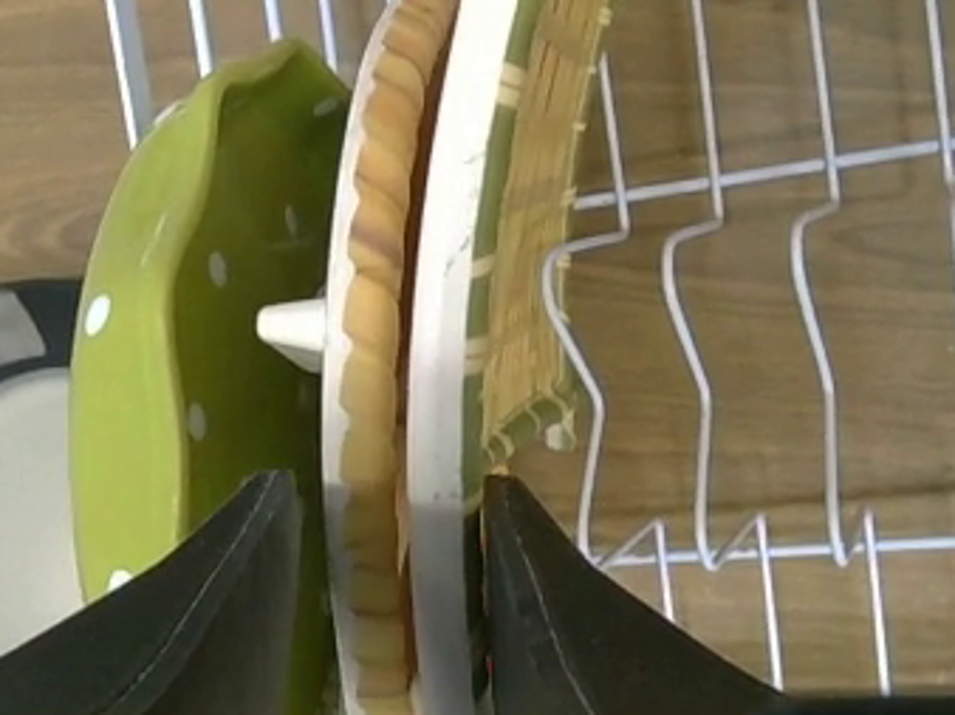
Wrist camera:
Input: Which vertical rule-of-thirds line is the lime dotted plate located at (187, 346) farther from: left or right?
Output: right
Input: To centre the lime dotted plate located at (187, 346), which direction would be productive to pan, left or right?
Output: left
